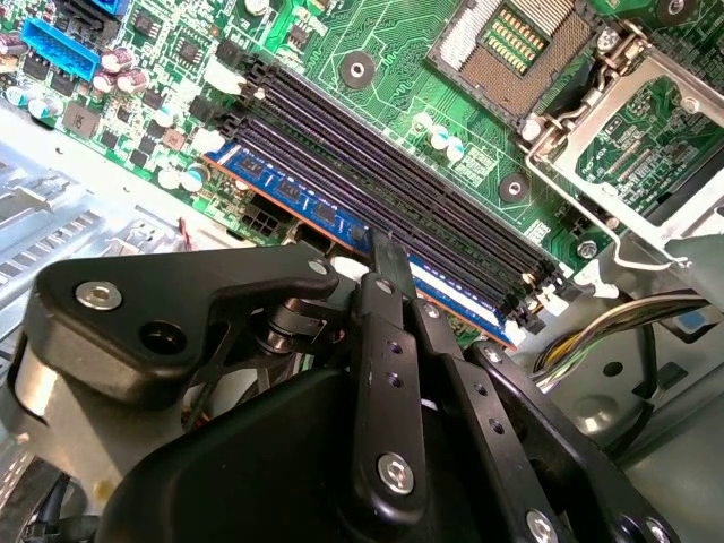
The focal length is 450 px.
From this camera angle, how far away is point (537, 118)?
0.163 metres

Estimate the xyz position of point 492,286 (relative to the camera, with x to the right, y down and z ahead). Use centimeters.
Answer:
(5.7, 0.7, 19.3)

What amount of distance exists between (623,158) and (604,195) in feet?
0.069

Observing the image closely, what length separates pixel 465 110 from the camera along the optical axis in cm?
16.3

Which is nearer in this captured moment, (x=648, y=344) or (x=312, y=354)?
(x=312, y=354)

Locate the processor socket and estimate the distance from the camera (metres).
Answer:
[515, 39], 0.151 metres

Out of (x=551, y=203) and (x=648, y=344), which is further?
(x=648, y=344)

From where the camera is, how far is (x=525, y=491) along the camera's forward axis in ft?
0.231

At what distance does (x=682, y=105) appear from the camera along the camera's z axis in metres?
0.151

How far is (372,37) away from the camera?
15.1 cm

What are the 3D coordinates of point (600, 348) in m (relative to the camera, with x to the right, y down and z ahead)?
(0.121, 0.040, 0.225)

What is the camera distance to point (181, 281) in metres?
0.081

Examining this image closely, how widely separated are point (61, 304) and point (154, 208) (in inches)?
5.60

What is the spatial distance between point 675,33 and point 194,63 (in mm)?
165

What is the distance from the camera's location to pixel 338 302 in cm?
11.3

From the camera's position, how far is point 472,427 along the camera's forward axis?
8.1cm

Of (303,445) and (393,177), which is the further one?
(393,177)

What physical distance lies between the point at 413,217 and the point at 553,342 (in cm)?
10.2
